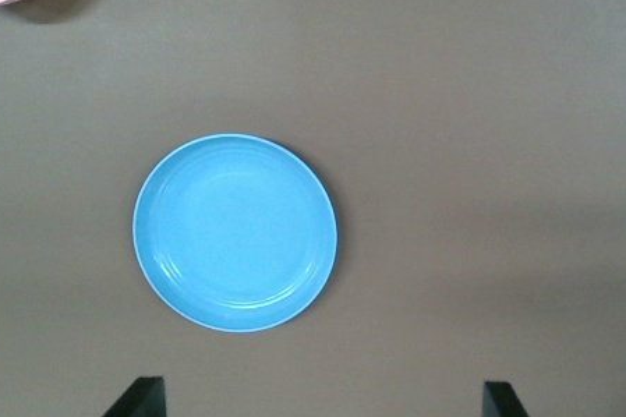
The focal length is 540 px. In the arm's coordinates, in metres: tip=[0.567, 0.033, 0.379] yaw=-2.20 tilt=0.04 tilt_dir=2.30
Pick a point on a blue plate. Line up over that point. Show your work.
Blue plate: at (236, 222)
Spot straight below the gripper: (353, 198)
Offset right in the picture ≈ -0.118 m
Offset up in the picture ≈ -0.024 m
Picture right, in the arm's axes = (cos(yaw), sin(yaw)) = (cos(-2.20), sin(-2.20)) = (-0.589, -0.808)
Picture up, in the arm's axes = (-sin(yaw), cos(yaw)) = (0.808, -0.589)
Move = offset right * picture right + offset up * picture up = -0.118 * (-0.589, -0.808) + (-0.024) * (0.808, -0.589) = (0.050, 0.109) m
Target = tip + move = (0.567, 0.033) + (0.050, 0.109) = (0.617, 0.142) m
Length of the move = sqrt(0.050^2 + 0.109^2) = 0.120 m
Lined up to begin with (within 0.02 m)? 0.120 >= 0.02, so no
